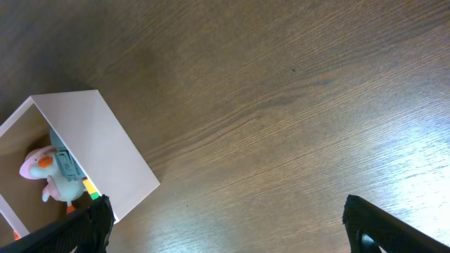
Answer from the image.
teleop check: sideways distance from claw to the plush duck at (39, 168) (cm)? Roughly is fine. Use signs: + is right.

-30

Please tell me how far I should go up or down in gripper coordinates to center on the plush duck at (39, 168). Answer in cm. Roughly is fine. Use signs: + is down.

15

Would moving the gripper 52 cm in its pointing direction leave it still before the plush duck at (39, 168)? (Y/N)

N.

